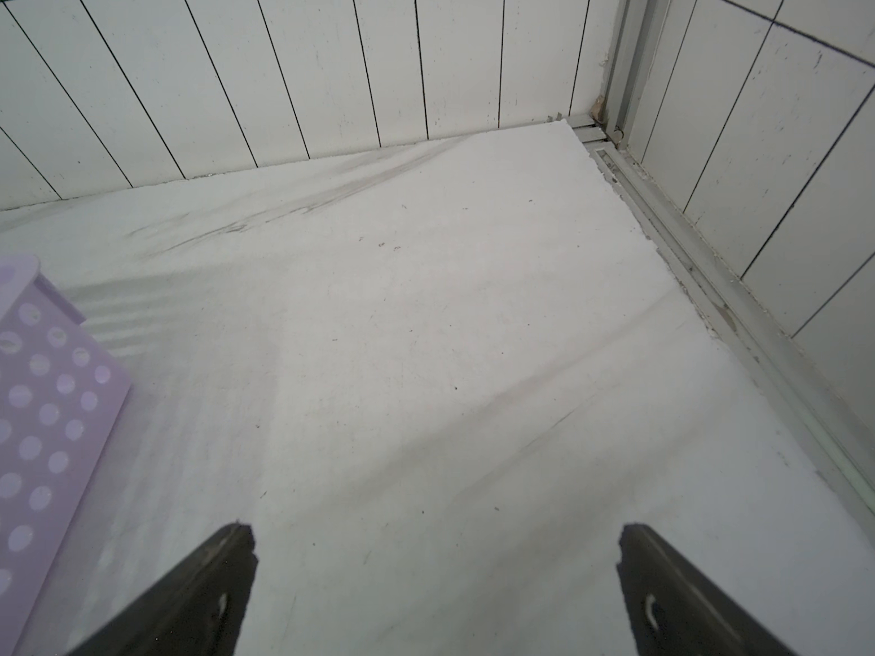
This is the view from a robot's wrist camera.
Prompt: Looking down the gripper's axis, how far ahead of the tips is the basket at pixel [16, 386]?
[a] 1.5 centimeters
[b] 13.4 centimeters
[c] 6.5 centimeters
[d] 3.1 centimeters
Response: c

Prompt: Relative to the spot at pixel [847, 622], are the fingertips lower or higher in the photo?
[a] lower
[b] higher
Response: b

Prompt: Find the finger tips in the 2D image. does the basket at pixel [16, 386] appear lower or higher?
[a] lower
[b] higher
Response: b

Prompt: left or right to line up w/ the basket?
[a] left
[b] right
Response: a

